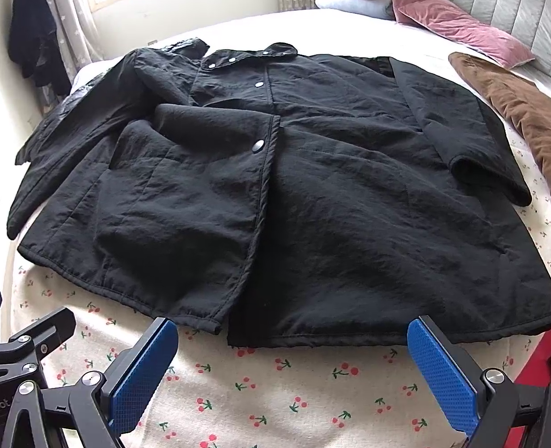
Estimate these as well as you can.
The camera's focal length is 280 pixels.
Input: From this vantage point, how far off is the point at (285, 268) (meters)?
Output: From the lens, the point at (285, 268) is about 0.205 meters away.
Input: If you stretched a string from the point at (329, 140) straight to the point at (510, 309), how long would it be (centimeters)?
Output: The distance from the point at (329, 140) to the point at (510, 309) is 23.8 centimeters.
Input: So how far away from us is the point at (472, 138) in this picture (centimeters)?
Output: The point at (472, 138) sits 29.3 centimeters from the camera.
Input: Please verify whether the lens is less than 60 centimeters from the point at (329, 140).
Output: yes
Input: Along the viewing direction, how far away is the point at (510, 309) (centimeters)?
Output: The distance from the camera to the point at (510, 309) is 15.2 centimeters.
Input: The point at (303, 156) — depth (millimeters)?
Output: The point at (303, 156) sits 254 millimeters from the camera.
